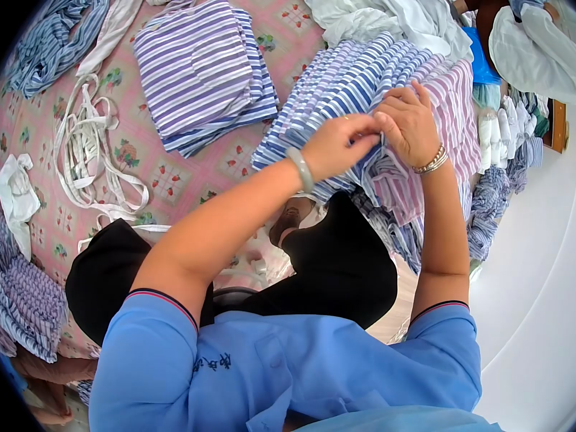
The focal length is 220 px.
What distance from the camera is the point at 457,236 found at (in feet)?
0.823

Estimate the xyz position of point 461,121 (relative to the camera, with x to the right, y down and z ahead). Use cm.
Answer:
(33.2, -18.7, 30.0)

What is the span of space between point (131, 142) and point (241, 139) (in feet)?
1.002

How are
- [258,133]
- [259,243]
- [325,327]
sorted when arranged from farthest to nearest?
[259,243], [258,133], [325,327]

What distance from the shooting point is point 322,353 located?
0.627 feet

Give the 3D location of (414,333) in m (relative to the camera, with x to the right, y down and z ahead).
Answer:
(0.169, 0.163, 0.234)

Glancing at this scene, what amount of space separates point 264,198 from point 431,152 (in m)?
0.230

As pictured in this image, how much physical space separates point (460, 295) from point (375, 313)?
0.149 m

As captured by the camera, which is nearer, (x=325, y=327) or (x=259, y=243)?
(x=325, y=327)

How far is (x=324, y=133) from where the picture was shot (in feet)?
0.875

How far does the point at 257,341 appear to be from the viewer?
21.3 cm

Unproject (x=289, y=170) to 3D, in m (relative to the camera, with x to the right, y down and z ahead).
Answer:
(0.002, -0.057, 0.271)

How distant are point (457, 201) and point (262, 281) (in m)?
0.580

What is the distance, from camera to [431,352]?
0.561ft

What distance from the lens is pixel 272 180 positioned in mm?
265

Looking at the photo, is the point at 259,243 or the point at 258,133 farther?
the point at 259,243

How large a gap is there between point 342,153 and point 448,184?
16.6cm

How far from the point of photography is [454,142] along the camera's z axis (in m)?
0.319

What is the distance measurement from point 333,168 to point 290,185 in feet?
0.190

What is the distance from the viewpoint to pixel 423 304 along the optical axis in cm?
26.7

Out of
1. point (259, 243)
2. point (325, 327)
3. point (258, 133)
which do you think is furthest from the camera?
point (259, 243)

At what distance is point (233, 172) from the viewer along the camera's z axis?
22.79 inches
